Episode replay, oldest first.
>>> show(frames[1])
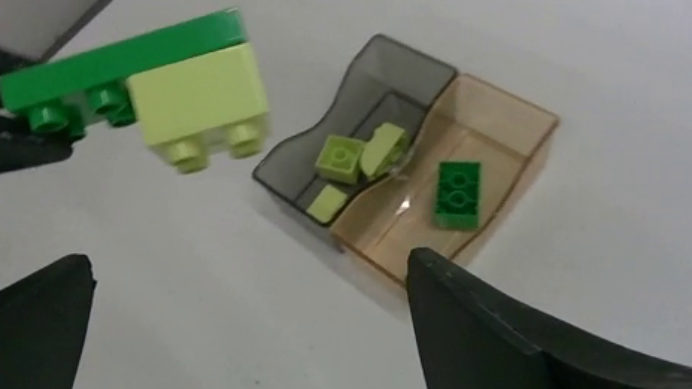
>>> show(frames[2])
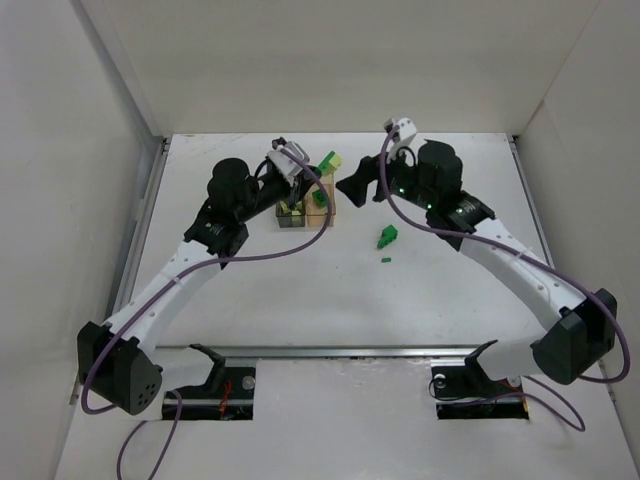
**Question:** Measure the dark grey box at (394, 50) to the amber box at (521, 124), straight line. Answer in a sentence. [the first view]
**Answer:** Measured point to point, the dark grey box at (394, 50) and the amber box at (521, 124) are 11.4 cm apart.

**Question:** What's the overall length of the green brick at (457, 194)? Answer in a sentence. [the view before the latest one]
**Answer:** The longest measurement of the green brick at (457, 194) is around 5.3 cm.

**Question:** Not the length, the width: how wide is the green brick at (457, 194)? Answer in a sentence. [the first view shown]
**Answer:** The breadth of the green brick at (457, 194) is about 3.2 cm.

